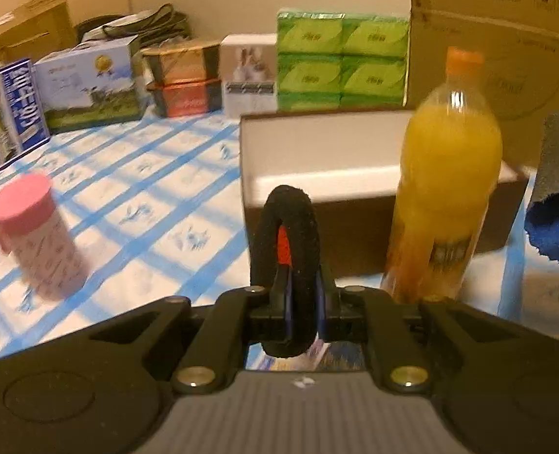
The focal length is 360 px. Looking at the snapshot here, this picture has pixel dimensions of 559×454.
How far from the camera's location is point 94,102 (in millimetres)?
785

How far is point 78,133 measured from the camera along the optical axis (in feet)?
2.60

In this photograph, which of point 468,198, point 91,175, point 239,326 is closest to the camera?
point 239,326

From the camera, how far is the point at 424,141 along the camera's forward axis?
0.828 ft

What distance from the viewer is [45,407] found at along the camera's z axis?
4.9 cm

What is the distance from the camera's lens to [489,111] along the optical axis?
240mm

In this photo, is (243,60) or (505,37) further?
(243,60)

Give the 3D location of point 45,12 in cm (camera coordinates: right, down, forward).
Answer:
(-95.2, -80.1, 102.8)

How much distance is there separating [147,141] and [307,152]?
36.9cm

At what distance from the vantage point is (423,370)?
0.06 meters

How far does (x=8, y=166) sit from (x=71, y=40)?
0.85 metres

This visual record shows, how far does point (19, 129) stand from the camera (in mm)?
689

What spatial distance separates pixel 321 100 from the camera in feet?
2.32

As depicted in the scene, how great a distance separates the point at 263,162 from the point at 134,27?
1.16 meters

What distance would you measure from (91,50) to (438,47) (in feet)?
2.52

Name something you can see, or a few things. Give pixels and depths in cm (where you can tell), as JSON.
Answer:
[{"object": "black hair tie", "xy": [286, 217]}, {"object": "blue-checked table", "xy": [157, 187], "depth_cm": 58.8}, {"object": "open box", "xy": [314, 148], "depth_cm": 57.3}]

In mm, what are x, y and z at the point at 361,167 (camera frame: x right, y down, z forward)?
(139, -101, 604)

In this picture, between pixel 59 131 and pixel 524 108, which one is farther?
pixel 59 131
